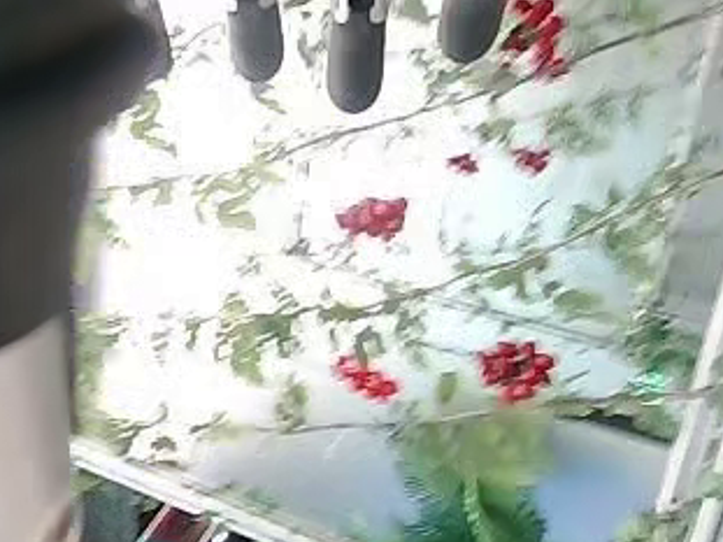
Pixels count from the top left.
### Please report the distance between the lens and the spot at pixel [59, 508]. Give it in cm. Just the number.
7.2

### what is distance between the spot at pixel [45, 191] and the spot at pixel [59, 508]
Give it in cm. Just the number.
3.3

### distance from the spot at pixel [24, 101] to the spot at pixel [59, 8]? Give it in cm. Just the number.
0.8

